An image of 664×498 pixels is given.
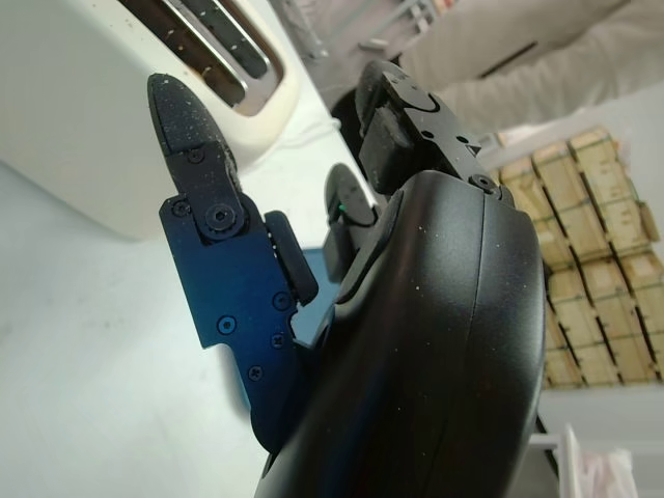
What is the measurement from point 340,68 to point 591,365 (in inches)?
124.52

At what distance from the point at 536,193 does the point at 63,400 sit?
3.02m

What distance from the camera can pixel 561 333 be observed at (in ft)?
8.44

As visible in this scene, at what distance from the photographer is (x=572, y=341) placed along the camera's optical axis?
2.53m

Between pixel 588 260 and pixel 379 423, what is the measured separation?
3135 mm

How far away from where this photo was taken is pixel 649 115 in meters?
2.18

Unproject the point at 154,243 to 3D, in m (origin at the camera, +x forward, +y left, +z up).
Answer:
(0.277, 0.150, 0.002)

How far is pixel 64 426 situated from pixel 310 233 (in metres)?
0.32

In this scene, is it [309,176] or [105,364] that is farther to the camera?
[309,176]

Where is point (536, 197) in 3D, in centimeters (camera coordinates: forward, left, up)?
(251.2, -172.1, 38.2)

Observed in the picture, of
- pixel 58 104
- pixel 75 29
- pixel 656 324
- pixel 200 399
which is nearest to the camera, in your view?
pixel 75 29

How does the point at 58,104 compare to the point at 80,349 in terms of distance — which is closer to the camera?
the point at 58,104

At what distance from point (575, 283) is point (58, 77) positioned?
3.17 meters

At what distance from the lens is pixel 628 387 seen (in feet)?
7.92

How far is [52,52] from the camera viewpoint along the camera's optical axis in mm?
141

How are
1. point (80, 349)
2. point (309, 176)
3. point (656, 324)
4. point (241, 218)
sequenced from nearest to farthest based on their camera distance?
point (241, 218)
point (80, 349)
point (309, 176)
point (656, 324)

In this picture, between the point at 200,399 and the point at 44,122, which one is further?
the point at 200,399

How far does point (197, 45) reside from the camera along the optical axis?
7.21 inches

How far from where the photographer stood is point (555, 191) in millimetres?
2415

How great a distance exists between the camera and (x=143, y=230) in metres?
0.24

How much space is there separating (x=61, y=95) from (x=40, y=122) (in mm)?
30

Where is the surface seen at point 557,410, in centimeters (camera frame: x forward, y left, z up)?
(269.6, -204.9, -144.6)

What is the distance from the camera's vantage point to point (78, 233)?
239 mm
